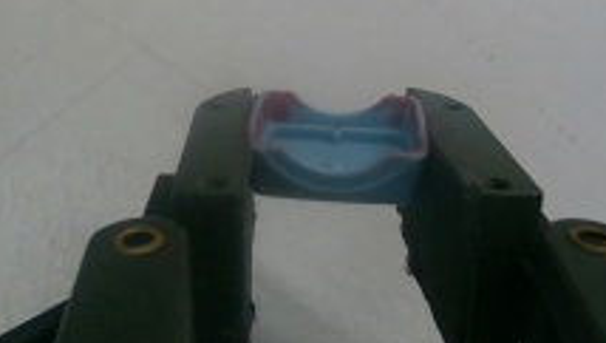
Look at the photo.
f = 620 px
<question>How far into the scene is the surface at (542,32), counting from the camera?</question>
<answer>Looks like 21 centimetres.</answer>
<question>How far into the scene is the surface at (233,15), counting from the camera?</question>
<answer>Looks like 19 centimetres.</answer>
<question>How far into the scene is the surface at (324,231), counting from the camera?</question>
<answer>Looks like 15 centimetres.</answer>
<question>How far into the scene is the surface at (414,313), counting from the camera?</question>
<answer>Looks like 14 centimetres.</answer>
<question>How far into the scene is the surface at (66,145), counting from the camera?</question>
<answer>Looks like 15 centimetres.</answer>
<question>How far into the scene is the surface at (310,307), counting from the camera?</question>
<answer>Looks like 14 centimetres.</answer>
